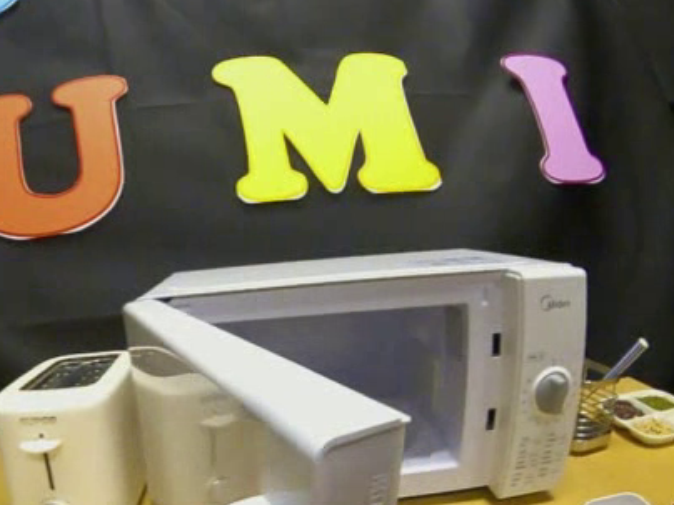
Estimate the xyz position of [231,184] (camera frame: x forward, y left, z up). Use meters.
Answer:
(0.820, 0.158, 0.121)

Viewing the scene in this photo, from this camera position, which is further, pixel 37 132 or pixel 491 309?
pixel 37 132

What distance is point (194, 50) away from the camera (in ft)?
2.710

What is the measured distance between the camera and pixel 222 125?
2.709ft

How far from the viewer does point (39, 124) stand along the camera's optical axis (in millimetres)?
741

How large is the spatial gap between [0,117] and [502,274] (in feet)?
2.501

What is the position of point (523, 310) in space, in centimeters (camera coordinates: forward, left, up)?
(43.8, -16.2, -4.5)

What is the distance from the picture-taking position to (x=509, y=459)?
1.462 ft

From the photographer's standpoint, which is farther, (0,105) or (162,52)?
(162,52)

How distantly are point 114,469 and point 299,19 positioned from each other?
0.850m

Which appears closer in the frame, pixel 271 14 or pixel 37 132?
pixel 37 132

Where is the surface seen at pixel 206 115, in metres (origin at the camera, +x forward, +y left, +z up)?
(0.820, 0.190, 0.252)

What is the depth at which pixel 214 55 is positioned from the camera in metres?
0.834

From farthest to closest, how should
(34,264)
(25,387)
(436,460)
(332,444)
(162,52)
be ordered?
(162,52) → (34,264) → (436,460) → (25,387) → (332,444)

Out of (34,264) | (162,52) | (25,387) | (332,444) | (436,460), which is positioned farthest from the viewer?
(162,52)

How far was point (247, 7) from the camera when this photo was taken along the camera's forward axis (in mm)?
856

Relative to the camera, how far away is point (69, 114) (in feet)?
2.486

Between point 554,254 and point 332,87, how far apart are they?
49.7cm

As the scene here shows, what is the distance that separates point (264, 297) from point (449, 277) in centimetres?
16.0

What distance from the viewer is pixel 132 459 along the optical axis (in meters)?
0.426

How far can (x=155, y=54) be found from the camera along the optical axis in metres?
0.809

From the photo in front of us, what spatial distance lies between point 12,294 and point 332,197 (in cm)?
53.4

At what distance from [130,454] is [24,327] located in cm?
40.7
